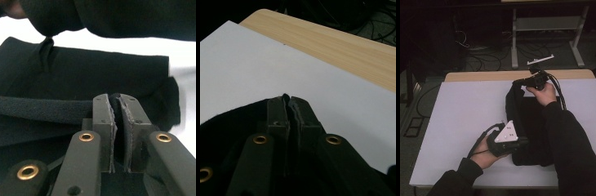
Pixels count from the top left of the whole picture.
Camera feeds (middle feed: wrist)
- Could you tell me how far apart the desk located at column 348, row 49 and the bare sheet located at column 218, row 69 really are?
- 9.5 inches.
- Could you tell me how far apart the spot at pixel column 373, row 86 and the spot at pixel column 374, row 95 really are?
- 0.6 inches.
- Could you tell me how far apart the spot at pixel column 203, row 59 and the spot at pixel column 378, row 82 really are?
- 13.0 inches.
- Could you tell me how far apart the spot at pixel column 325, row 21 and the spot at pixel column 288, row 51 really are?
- 43.9 inches.
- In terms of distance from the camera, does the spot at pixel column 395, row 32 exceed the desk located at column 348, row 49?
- Yes.
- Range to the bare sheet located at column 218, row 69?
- 12.8 inches.
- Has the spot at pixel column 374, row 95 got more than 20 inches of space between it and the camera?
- No.
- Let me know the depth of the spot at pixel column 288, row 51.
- 12.5 inches.
